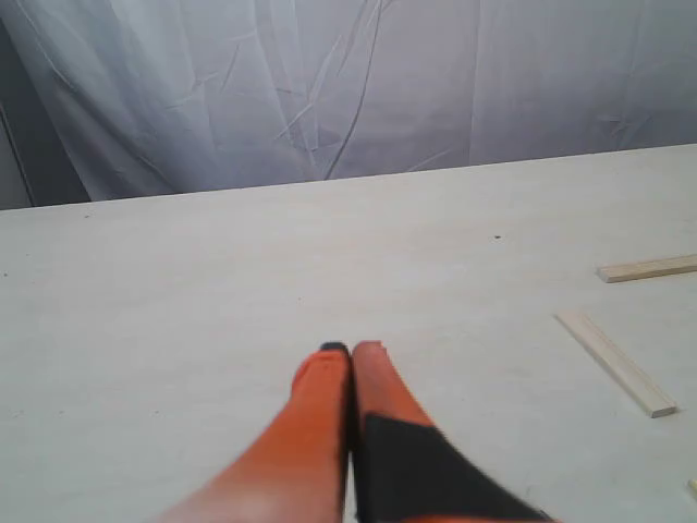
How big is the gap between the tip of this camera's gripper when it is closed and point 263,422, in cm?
25.5

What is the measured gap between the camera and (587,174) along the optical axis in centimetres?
70.2

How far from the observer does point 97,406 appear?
14.51 inches

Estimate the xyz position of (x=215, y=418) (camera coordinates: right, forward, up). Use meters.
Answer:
(-0.087, 0.356, -0.120)

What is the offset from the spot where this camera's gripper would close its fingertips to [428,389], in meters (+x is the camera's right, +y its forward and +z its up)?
(0.055, 0.254, -0.074)

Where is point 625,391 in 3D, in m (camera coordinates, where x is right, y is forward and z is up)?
(0.190, 0.369, -0.105)

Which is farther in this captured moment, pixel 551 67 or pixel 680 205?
pixel 551 67

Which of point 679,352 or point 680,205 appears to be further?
point 680,205

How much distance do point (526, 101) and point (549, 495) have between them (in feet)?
2.153

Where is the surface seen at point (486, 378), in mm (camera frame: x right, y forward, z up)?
(99, 381, -100)

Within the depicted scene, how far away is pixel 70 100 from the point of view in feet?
2.734

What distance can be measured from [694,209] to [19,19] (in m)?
0.888

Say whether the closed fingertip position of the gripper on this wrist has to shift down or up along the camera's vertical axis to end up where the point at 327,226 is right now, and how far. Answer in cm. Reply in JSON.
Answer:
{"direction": "up", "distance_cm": 4.4}

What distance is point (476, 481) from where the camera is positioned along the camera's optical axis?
0.068m

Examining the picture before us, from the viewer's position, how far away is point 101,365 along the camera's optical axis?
1.327ft

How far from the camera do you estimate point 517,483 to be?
1.014 ft

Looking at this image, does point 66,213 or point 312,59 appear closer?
point 66,213

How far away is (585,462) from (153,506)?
0.250 metres

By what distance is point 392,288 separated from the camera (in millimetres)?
482

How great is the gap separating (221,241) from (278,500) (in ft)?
1.708

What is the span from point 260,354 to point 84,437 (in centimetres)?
12.6

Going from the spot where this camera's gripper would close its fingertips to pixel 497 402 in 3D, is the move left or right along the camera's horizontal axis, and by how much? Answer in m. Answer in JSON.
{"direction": "right", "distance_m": 0.099}

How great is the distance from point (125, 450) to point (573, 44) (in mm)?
773

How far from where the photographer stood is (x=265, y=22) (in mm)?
729

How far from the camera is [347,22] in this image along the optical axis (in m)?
0.740

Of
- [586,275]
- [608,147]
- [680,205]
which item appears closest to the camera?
[586,275]

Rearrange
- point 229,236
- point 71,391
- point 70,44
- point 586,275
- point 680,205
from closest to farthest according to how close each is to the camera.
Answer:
point 71,391 < point 586,275 < point 229,236 < point 680,205 < point 70,44
